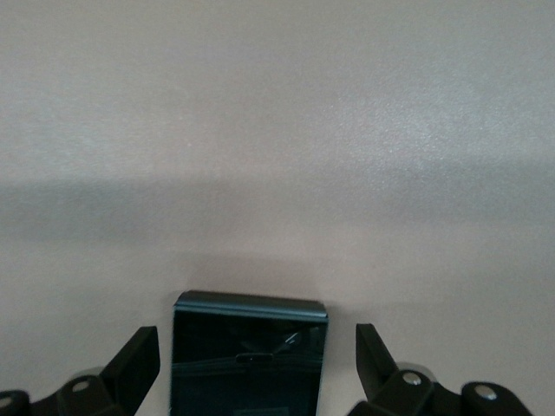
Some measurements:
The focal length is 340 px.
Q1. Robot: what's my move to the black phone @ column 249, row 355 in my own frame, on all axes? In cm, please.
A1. 0.4 to the left / 1.0 down / 0.5 back

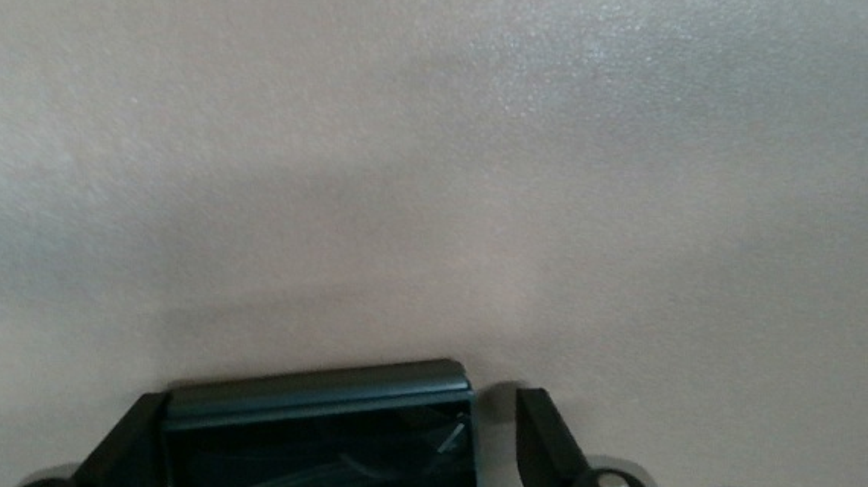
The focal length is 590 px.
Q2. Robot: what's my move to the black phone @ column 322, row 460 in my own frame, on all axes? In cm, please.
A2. 0.4 to the left / 0.1 down / 2.7 back

